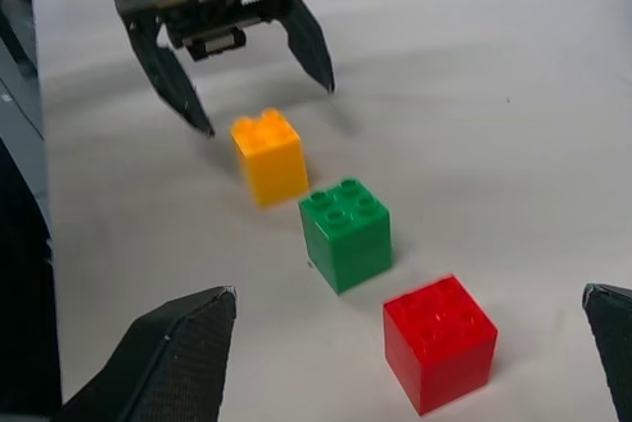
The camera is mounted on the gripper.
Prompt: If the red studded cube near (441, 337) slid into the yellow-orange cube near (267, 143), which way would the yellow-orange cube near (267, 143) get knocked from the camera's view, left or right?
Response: left

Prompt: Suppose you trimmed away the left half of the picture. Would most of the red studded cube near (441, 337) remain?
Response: yes

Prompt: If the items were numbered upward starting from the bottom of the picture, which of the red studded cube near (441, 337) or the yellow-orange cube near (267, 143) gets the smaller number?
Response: the red studded cube

